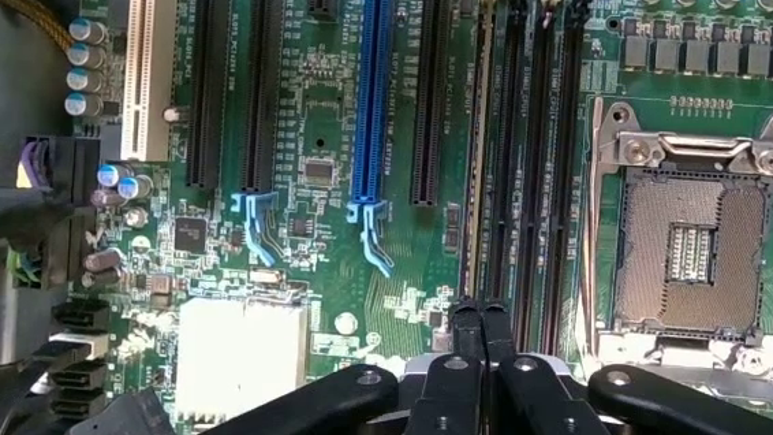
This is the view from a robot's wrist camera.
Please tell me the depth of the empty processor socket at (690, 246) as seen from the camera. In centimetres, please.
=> approx. 18.9 cm
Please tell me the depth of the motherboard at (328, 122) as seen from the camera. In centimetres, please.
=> approx. 19.8 cm
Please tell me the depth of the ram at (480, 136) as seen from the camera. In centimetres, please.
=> approx. 19.2 cm
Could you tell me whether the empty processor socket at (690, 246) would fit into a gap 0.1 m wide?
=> yes
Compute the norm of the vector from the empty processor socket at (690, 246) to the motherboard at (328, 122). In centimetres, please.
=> approx. 13.7 cm
